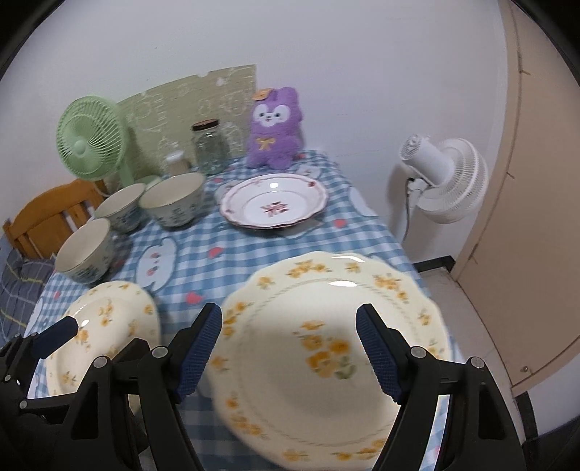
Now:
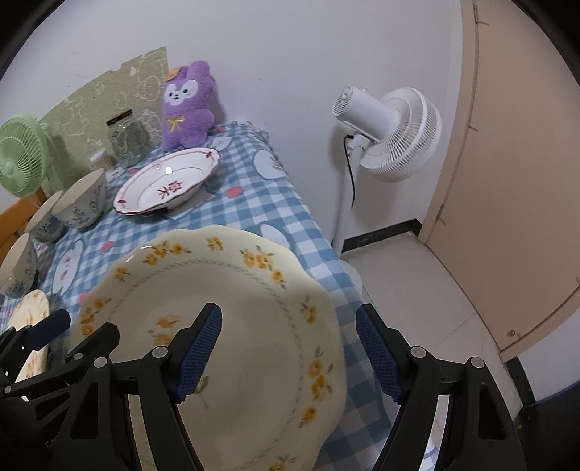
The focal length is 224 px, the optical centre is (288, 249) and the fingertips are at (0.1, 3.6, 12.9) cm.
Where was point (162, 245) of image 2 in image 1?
[306, 263]
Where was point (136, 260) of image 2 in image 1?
[279, 272]
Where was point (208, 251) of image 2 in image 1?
[347, 273]
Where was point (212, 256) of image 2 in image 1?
[350, 276]
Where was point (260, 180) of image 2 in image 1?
[359, 216]
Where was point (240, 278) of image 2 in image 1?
[371, 294]
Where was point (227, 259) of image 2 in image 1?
[362, 280]
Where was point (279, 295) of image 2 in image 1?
[402, 308]
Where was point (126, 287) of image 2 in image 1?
[269, 294]
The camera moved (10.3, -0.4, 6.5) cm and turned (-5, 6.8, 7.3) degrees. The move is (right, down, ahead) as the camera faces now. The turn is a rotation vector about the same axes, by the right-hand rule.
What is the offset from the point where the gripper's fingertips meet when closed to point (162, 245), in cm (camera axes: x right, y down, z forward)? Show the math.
Same point in image 1: (306, 263)
Lens distortion: too large to triangulate
Depth by eye: about 17.7 cm
Right of the camera: about -11.2 cm
Down from the camera: about -0.3 cm
From the fingertips = (right, down, depth) - fingertips = (-11.2, -0.3, 17.7) - (0.1, 3.6, 12.9) = (-11.3, -3.9, 4.8) cm
Is that point where the fingertips would close? no
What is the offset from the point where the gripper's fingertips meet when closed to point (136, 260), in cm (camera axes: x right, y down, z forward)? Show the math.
Same point in image 1: (279, 272)
Lens distortion: too large to triangulate
Depth by eye: about 16.8 cm
Right of the camera: about -13.7 cm
Down from the camera: about 1.0 cm
From the fingertips = (right, down, depth) - fingertips = (-13.7, 1.0, 16.8) - (0.1, 3.6, 12.9) = (-13.8, -2.6, 3.9) cm
Is that point where the fingertips would close? no
